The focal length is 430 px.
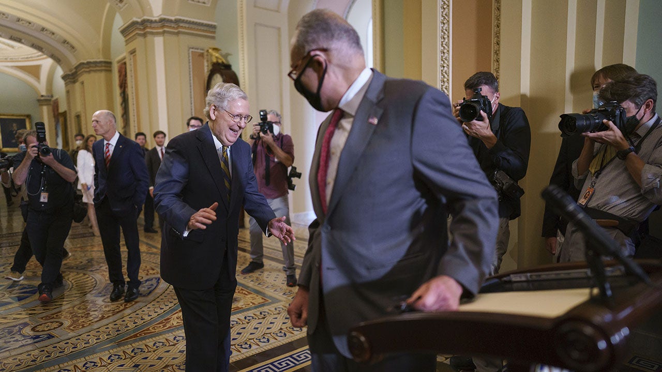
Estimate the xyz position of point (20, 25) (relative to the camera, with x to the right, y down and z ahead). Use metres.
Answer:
(-8.37, -4.33, 11.72)

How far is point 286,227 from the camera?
212 cm

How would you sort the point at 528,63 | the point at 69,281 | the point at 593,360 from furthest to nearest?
1. the point at 69,281
2. the point at 528,63
3. the point at 593,360

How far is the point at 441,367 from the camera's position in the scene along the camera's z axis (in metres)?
2.57

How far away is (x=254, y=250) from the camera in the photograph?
190 inches

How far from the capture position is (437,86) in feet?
11.4

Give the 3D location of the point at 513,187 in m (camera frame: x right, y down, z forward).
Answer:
(1.03, 0.01, 2.46)

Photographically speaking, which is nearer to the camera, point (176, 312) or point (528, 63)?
point (528, 63)

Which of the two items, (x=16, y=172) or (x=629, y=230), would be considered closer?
(x=629, y=230)

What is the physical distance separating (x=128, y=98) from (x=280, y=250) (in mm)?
6614

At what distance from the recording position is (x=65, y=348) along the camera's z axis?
3041mm

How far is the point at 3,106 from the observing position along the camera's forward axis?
756 inches

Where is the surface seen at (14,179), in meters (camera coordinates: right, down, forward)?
(-3.05, -0.06, 4.20)

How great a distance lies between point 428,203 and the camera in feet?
3.90

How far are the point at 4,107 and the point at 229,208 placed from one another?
22.3 meters

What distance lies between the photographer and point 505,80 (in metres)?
3.12

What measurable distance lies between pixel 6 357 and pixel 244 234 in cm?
412

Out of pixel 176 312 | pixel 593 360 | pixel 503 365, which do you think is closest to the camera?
pixel 593 360

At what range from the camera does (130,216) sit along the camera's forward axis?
404 cm

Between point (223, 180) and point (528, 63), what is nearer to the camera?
point (223, 180)

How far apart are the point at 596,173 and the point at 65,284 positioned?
4.92m

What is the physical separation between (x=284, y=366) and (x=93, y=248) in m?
4.83

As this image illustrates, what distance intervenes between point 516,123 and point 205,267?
6.44 feet
